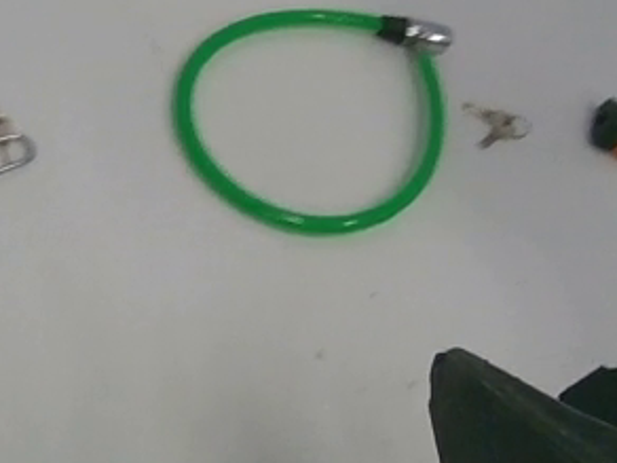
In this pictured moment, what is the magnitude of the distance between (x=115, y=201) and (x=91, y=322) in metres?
0.083

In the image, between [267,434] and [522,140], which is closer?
[267,434]

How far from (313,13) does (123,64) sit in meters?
0.162

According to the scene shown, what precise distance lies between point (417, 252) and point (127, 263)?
201 millimetres

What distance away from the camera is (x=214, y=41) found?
0.585 metres

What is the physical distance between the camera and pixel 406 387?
0.512m

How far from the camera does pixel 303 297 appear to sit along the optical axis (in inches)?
20.32

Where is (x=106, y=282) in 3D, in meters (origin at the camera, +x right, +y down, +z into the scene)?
(-0.118, 0.030, 0.468)

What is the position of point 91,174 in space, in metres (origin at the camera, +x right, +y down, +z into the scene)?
(-0.135, -0.035, 0.502)

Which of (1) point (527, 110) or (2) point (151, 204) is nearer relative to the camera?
(2) point (151, 204)

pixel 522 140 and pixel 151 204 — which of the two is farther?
pixel 522 140

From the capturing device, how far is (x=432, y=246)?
0.578m

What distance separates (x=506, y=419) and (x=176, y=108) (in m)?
0.455

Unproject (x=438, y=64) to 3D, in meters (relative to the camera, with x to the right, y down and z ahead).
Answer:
(0.101, -0.132, 0.678)

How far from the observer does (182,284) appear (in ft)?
1.598

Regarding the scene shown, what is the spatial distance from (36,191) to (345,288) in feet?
0.664

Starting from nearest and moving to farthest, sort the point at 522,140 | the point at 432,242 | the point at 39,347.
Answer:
the point at 39,347, the point at 432,242, the point at 522,140

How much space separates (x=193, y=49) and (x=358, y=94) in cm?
12.8

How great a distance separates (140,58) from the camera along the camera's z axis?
56.4cm

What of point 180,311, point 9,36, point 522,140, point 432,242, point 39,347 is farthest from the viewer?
point 522,140

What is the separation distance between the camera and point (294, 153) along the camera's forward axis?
0.573m

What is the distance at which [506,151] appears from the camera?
65.6cm

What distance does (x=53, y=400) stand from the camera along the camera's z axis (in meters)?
0.421
